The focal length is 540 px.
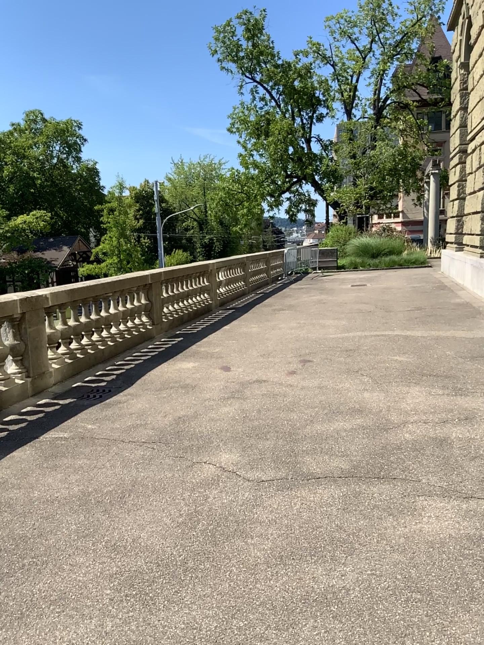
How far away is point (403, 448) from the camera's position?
11.9 ft

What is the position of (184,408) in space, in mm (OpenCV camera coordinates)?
(-529, 862, 4984)

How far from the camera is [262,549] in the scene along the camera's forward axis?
2.58 meters

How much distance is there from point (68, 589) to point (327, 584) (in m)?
1.14

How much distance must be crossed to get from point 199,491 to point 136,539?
1.83 feet

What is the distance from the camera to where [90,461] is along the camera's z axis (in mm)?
3760

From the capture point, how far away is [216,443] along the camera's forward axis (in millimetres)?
3984

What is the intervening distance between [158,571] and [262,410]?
2342mm

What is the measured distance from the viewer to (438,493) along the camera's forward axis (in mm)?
2984

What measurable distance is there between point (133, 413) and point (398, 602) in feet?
10.7

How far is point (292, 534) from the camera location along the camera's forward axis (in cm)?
269

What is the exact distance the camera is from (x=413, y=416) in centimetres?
422

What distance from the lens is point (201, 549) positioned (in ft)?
8.57

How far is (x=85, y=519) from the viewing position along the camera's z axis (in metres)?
2.97

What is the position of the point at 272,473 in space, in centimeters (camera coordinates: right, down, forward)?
(20, 100, 339)

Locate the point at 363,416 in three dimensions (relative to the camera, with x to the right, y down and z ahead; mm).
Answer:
(985, 810, 4328)

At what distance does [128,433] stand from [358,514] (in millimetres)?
2136
